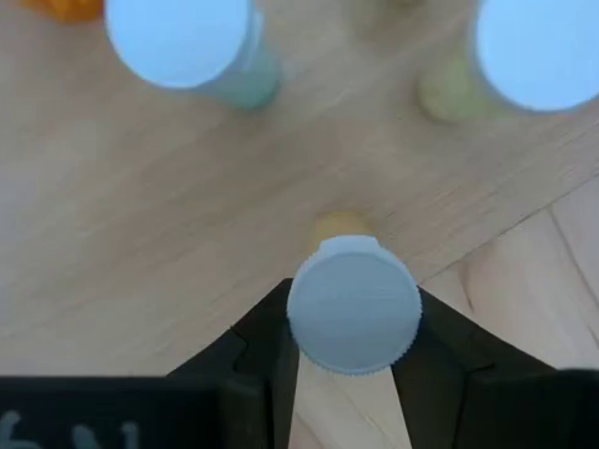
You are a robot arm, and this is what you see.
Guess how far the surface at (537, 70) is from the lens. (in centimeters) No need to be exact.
7 cm
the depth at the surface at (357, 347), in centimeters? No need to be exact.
8 cm
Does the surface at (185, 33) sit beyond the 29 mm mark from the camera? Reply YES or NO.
YES
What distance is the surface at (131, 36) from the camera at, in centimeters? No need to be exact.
7 cm
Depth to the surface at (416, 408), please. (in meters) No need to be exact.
0.08 m
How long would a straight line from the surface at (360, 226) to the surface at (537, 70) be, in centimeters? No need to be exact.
7 cm
